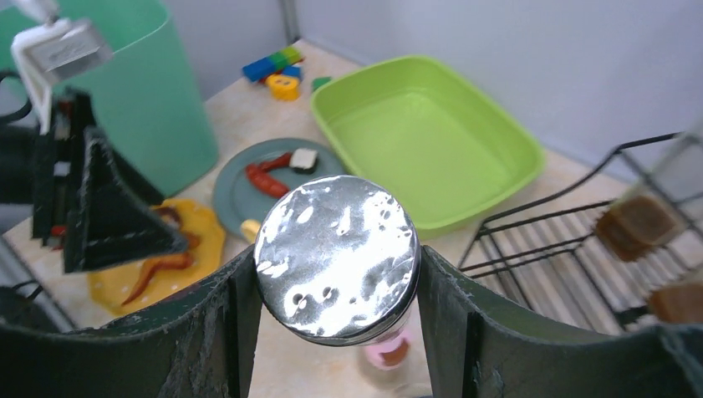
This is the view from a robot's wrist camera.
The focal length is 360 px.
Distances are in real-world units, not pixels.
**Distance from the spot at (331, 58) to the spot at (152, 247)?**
About 68.8 centimeters.

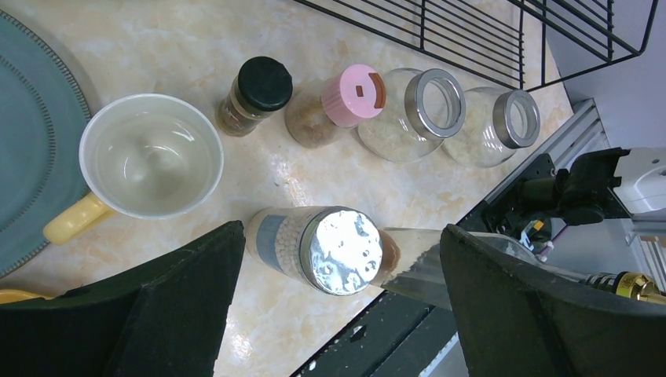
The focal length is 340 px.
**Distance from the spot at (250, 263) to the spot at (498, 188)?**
About 39.1 centimeters.

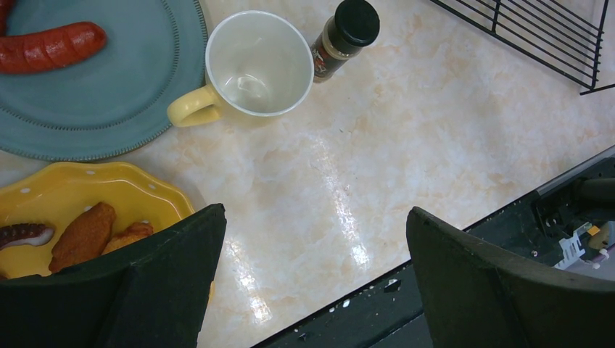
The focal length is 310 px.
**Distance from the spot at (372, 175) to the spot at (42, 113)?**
About 32.4 centimeters.

